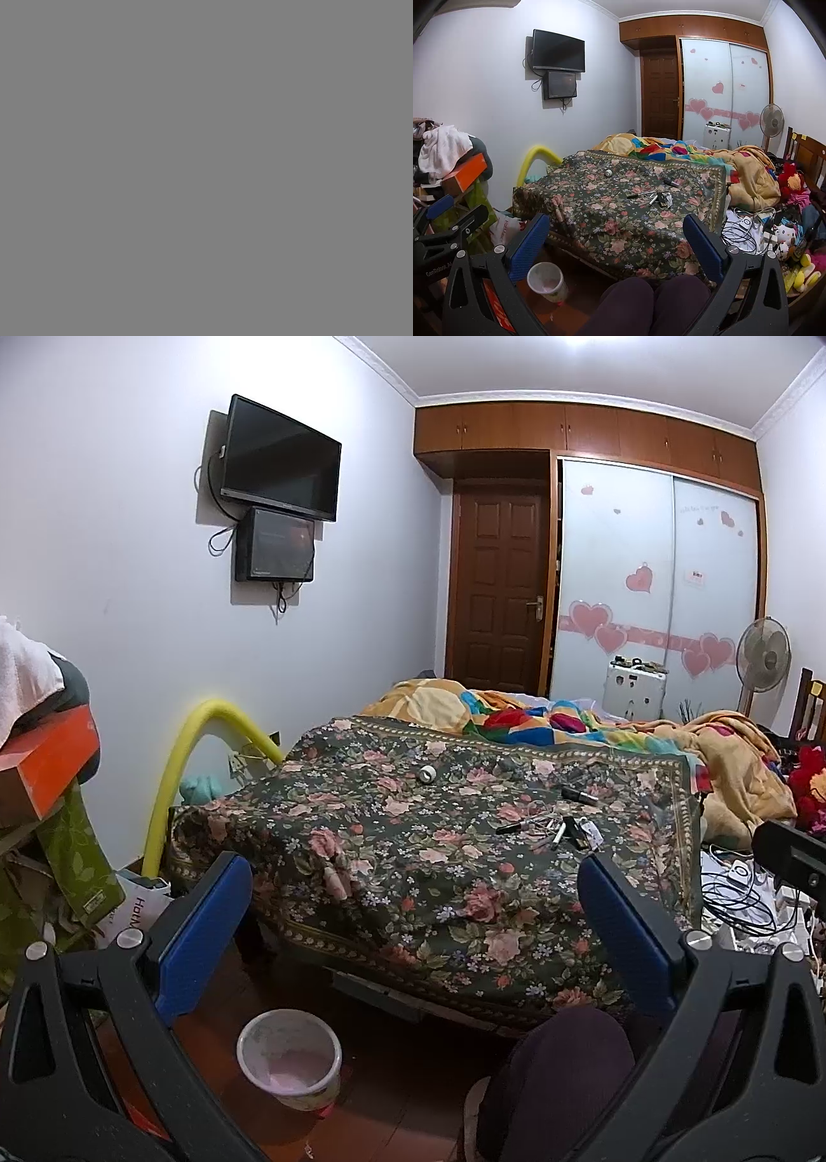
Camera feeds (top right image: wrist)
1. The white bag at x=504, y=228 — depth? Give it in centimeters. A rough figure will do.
88
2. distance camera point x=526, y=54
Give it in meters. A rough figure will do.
0.97
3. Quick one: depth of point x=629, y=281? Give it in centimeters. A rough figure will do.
35
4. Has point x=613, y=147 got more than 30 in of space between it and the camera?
Yes
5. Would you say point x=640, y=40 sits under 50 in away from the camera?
No
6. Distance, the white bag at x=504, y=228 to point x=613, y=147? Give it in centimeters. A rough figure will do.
99
